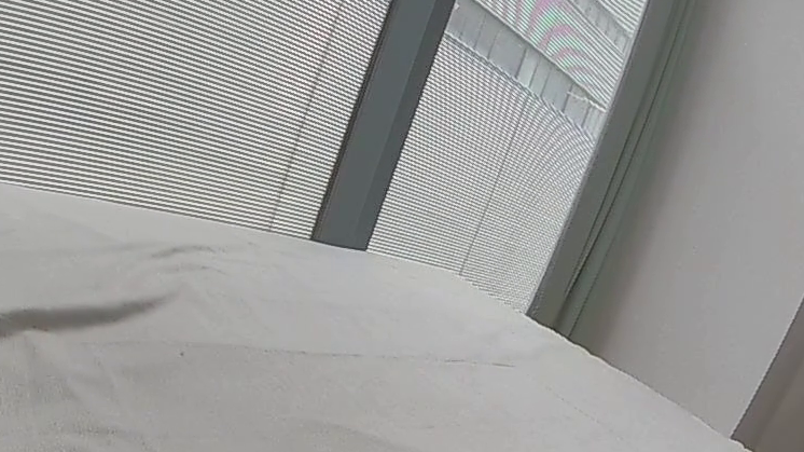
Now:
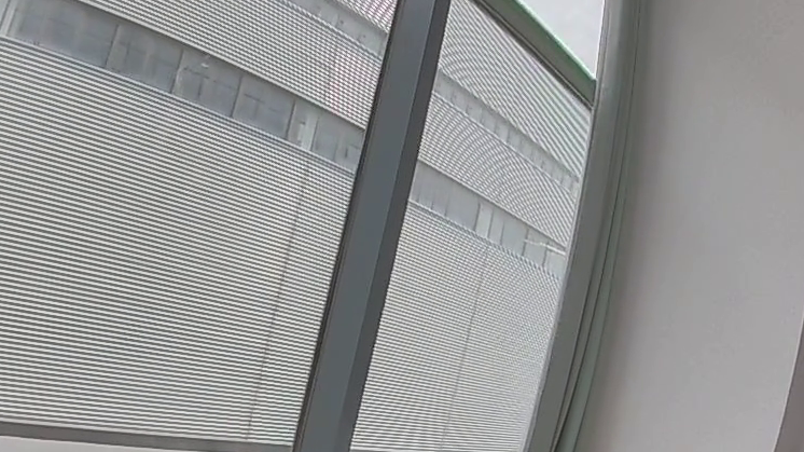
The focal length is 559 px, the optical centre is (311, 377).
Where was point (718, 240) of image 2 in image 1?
[772, 103]
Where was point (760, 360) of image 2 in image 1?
[793, 232]
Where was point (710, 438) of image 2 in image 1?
[730, 299]
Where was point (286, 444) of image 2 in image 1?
[304, 233]
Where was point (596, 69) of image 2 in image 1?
out of view
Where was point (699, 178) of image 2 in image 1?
[763, 38]
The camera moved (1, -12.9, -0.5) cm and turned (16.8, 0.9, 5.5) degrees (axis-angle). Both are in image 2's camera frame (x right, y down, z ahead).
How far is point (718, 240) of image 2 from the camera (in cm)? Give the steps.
Match in image 1: (772, 103)
Lens distortion: too large to triangulate
Estimated depth ≈ 177.3 cm
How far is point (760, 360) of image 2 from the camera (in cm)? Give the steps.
Match in image 1: (793, 232)
Lens distortion: too large to triangulate
Estimated depth ≈ 162.6 cm
